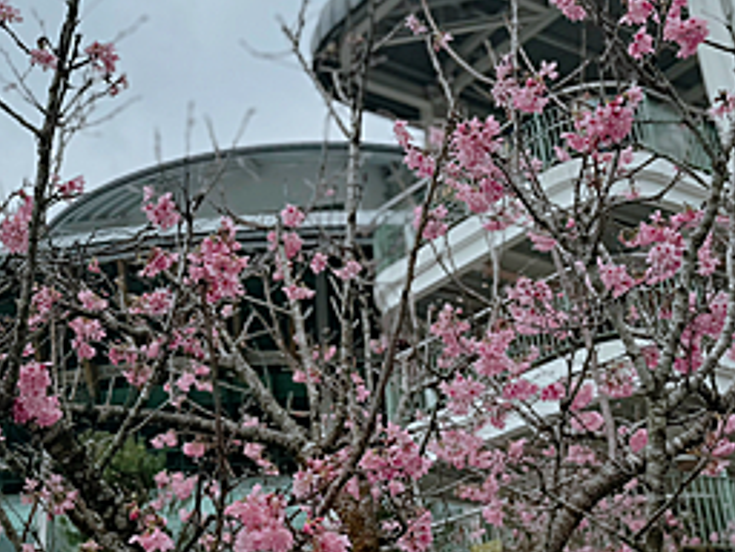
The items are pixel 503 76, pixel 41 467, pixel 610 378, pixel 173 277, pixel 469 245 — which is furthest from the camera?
pixel 469 245

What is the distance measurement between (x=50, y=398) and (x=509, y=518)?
149 inches

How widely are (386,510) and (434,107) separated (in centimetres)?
1304

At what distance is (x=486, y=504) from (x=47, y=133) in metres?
5.04

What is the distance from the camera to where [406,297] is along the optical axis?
125 inches

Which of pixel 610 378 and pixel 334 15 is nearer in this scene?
pixel 610 378

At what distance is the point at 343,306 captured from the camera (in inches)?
190

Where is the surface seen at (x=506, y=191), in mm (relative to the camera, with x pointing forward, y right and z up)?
(6113, 694, 440)

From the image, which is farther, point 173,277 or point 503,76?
point 503,76

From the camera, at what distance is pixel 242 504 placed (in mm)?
3290

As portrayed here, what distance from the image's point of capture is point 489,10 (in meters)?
15.4

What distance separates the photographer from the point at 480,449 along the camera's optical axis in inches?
285

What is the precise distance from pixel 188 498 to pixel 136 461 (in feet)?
5.74

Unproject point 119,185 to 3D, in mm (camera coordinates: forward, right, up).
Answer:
(18283, -3985, 1447)

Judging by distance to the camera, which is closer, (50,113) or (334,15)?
(50,113)

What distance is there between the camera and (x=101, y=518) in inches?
141

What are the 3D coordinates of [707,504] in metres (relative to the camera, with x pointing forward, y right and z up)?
(11.93, 3.16, -2.14)

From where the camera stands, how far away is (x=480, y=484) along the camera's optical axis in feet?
26.0

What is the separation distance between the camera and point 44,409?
3.46m

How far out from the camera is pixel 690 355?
5213 millimetres

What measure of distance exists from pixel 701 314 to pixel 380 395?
2.78 m

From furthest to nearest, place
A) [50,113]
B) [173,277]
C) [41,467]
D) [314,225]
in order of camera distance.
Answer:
[314,225] > [173,277] > [41,467] > [50,113]

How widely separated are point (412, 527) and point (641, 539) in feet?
2.56
